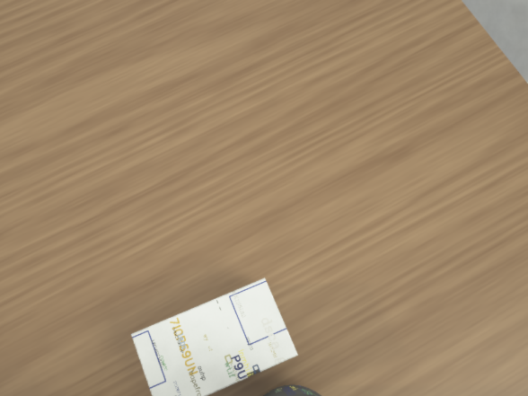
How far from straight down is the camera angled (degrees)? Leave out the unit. 18
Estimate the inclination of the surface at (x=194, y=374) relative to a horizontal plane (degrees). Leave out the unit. 0
